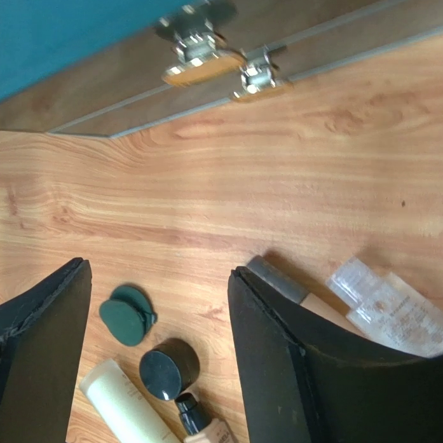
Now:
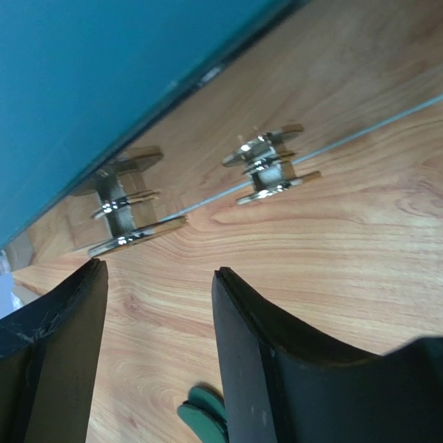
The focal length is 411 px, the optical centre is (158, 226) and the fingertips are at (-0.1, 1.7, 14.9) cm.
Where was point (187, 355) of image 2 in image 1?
[116, 259]
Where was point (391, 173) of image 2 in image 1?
[326, 103]
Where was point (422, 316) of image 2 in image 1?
[327, 203]
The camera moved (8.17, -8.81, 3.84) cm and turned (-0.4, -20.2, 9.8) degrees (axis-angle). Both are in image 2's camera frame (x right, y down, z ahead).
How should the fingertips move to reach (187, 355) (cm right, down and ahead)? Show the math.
Match in image 1: (116, 259)
Lens distortion: small
With the camera's turn undone = (116, 259) rotated by (0.4, 20.2, -9.8) degrees = (269, 251)
Shift in y = 251 - 355 = -104 px
Pixels from centre = 251 - 226 = 25 px
Depth = (focal length * move down - pixels from centre * move ahead) / shift = (411 * (-8.81) - 25 * 3.84) / (-104) = (-3620.91 - 96) / (-104) = -3716.91 / (-104) = 35.7 cm
Right of the camera = (x - centre x) * depth / focal length = (187 - 158) * 35.7 / 411 = 2.5 cm
Down from the camera = (y - centre y) * depth / focal length = (355 - 226) * 35.7 / 411 = 11.2 cm
From the fingertips = (right, down, depth) - fingertips = (2.5, 11.2, 35.7) - (-0.1, 1.7, 14.9) = (2.6, 9.5, 20.8) cm
If I closed now, would that point be between the fingertips? no
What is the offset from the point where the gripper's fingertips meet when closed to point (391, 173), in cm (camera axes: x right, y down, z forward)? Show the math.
Match in image 1: (326, 103)
Lens distortion: small
With the camera's turn undone = (326, 103) rotated by (0.4, 20.2, -9.8) degrees = (500, 22)
Shift in y = 22 - 173 = -151 px
Pixels from centre = 22 - 226 = -204 px
Depth = (focal length * move down - pixels from centre * move ahead) / shift = (411 * (-8.81) - (-204) * 3.84) / (-151) = (-3620.91 - (-783.36)) / (-151) = -2837.55 / (-151) = 18.8 cm
Right of the camera = (x - centre x) * depth / focal length = (391 - 158) * 18.8 / 411 = 10.7 cm
Down from the camera = (y - centre y) * depth / focal length = (173 - 226) * 18.8 / 411 = -2.4 cm
From the fingertips = (right, down, depth) - fingertips = (10.7, -2.4, 18.8) - (-0.1, 1.7, 14.9) = (10.8, -4.1, 3.9) cm
If I closed now, would that point be between the fingertips? no
